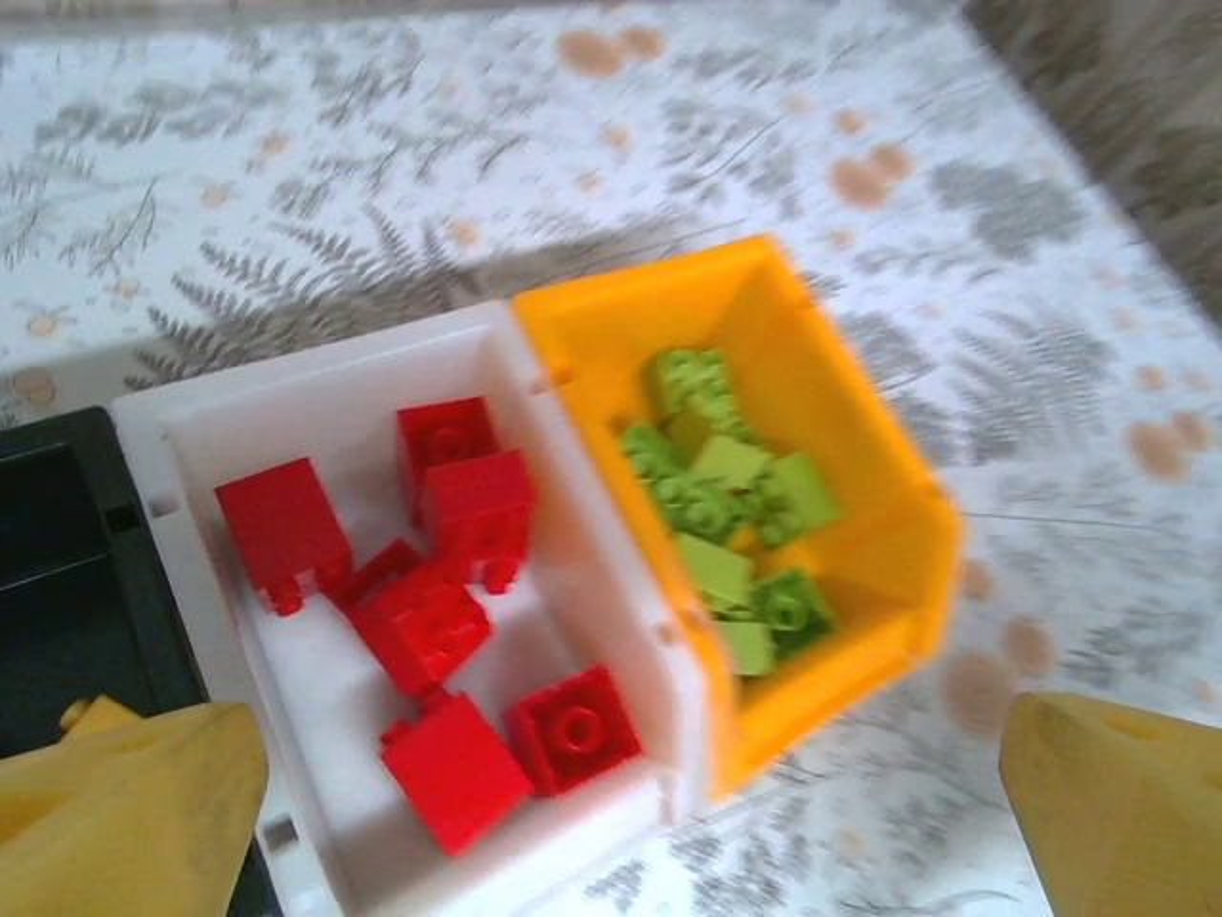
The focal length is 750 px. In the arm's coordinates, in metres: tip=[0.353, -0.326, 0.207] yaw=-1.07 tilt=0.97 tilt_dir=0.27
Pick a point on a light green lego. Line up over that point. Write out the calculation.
Light green lego: pixel (749, 639)
Going straight down, the gripper lands at: (476, 799)
Error right in the picture ~ 0.096 m
Error up in the picture ~ 0.055 m
Picture right, in the arm's axes = (cos(yaw), sin(yaw)) = (cos(-1.07), sin(-1.07)) = (0.480, -0.877)
Picture up, in the arm's axes = (-sin(yaw), cos(yaw)) = (0.877, 0.480)
Move = error right * picture right + error up * picture up = 0.096 * (0.480, -0.877) + 0.055 * (0.877, 0.480) = (0.094, -0.058) m
New position = tip + move = (0.353, -0.326) + (0.094, -0.058) = (0.447, -0.384) m
Length of the move = sqrt(0.094**2 + (-0.058)**2) = 0.110 m
Lined up before moving (within 0.02 m)? 0.110 >= 0.02, so no
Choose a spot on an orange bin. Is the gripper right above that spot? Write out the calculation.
Orange bin: pixel (884, 562)
Going straight down, the gripper lands at: (476, 799)
Error right in the picture ~ 0.155 m
Error up in the picture ~ 0.087 m
Picture right, in the arm's axes = (cos(yaw), sin(yaw)) = (cos(-1.07), sin(-1.07)) = (0.480, -0.877)
Picture up, in the arm's axes = (-sin(yaw), cos(yaw)) = (0.877, 0.480)
Move = error right * picture right + error up * picture up = 0.155 * (0.480, -0.877) + 0.087 * (0.877, 0.480) = (0.151, -0.094) m
New position = tip + move = (0.353, -0.326) + (0.151, -0.094) = (0.504, -0.420) m
Length of the move = sqrt(0.151**2 + (-0.094)**2) = 0.178 m
Lined up (within 0.02 m)? 0.178 >= 0.02, so no
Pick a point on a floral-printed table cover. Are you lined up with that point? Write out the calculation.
Floral-printed table cover: pixel (222, 199)
Going straight down, the gripper lands at: (476, 799)
Error right in the picture ~ -0.127 m
Error up in the picture ~ 0.243 m
Picture right, in the arm's axes = (cos(yaw), sin(yaw)) = (cos(-1.07), sin(-1.07)) = (0.480, -0.877)
Picture up, in the arm's axes = (-sin(yaw), cos(yaw)) = (0.877, 0.480)
Move = error right * picture right + error up * picture up = -0.127 * (0.480, -0.877) + 0.243 * (0.877, 0.480) = (0.152, 0.228) m
New position = tip + move = (0.353, -0.326) + (0.152, 0.228) = (0.505, -0.098) m
Length of the move = sqrt(0.152**2 + 0.228**2) = 0.274 m
Lined up (within 0.02 m)? 0.274 >= 0.02, so no
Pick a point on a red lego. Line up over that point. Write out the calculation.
Red lego: pixel (277, 511)
Going straight down, the gripper lands at: (476, 799)
Error right in the picture ~ -0.072 m
Error up in the picture ~ 0.086 m
Picture right, in the arm's axes = (cos(yaw), sin(yaw)) = (cos(-1.07), sin(-1.07)) = (0.480, -0.877)
Picture up, in the arm's axes = (-sin(yaw), cos(yaw)) = (0.877, 0.480)
Move = error right * picture right + error up * picture up = -0.072 * (0.480, -0.877) + 0.086 * (0.877, 0.480) = (0.041, 0.104) m
New position = tip + move = (0.353, -0.326) + (0.041, 0.104) = (0.394, -0.222) m
Length of the move = sqrt(0.041**2 + 0.104**2) = 0.112 m
Lined up before moving (within 0.02 m)? 0.112 >= 0.02, so no
